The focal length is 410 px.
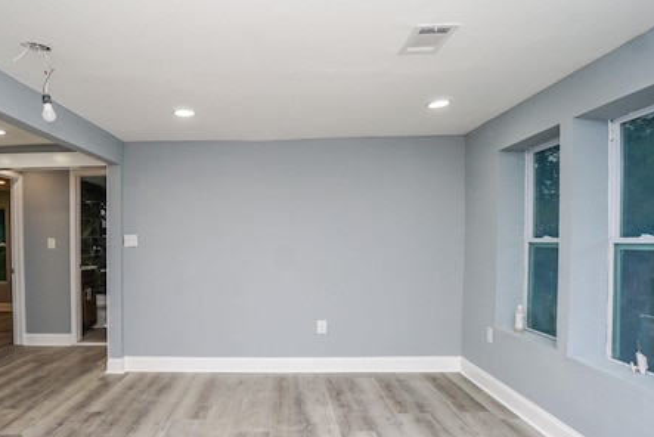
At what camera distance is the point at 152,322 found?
3.84 metres

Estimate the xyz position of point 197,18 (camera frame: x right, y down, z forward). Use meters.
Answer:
(-0.57, -0.86, 1.82)

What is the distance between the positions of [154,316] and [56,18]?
9.31 ft

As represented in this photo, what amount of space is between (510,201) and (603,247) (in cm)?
96

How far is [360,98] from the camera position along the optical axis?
2977 millimetres

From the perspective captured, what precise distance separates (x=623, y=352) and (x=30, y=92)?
12.7 feet

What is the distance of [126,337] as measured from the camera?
3.80m

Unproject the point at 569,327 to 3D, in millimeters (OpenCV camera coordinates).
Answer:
(1436, 667, 2646)

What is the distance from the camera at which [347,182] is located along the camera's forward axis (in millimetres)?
4130

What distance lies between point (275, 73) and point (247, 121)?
3.40ft

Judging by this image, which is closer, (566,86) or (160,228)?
(566,86)

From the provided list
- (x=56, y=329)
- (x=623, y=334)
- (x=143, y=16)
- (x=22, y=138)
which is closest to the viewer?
(x=143, y=16)

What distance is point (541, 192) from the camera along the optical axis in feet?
11.4

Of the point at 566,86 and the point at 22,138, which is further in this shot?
the point at 22,138

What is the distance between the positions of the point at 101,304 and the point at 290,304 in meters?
3.47

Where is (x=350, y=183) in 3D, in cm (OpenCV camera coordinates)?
(20, -32, 413)

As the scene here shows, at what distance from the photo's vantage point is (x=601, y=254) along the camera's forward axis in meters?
2.68

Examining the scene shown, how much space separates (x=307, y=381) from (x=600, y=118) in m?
2.87

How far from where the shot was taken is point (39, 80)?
2.35m

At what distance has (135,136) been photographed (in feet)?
12.3

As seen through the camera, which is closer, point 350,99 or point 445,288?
point 350,99

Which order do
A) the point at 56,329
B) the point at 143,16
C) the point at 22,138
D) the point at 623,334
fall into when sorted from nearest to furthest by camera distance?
the point at 143,16 → the point at 623,334 → the point at 22,138 → the point at 56,329

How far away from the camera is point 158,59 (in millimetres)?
2199
